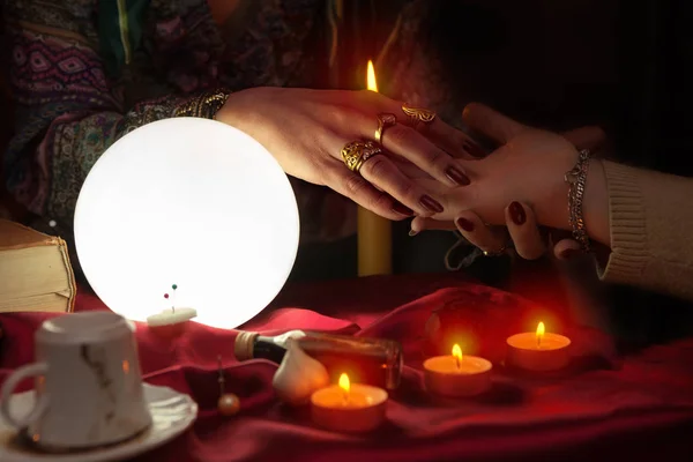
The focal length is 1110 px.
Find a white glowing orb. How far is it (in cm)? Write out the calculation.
Pixel: (187, 222)
Opposite edges: (76, 213), (298, 233)
Size in the image = sqrt((298 - 76)^2 + (233 - 213)^2) = 223 px
Physical size ≈ 12.9 cm
Depth = focal length * physical size / size in the image = 1110 * 12.9 / 223 = 64.2 cm
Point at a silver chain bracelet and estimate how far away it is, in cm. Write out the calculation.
Pixel: (578, 199)
Opposite edges: (581, 150), (582, 248)
Size in the image = sqrt((582 - 581)^2 + (248 - 150)^2) = 98 px
Physical size ≈ 6.2 cm
Depth = focal length * physical size / size in the image = 1110 * 6.2 / 98 = 70.2 cm
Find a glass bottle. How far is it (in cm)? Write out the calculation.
Pixel: (332, 355)
Opposite edges: (236, 340), (401, 365)
Size in the image = sqrt((401 - 236)^2 + (365 - 340)^2) = 167 px
Physical size ≈ 9.1 cm
Depth = focal length * physical size / size in the image = 1110 * 9.1 / 167 = 60.5 cm
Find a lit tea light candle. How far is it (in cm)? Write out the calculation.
Pixel: (349, 407)
Opposite edges: (311, 407), (385, 407)
Size in the image = 385 - 311 = 74 px
Physical size ≈ 3.8 cm
Depth = focal length * physical size / size in the image = 1110 * 3.8 / 74 = 57.0 cm
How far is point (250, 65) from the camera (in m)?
0.908
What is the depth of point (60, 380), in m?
0.518
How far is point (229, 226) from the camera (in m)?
0.643
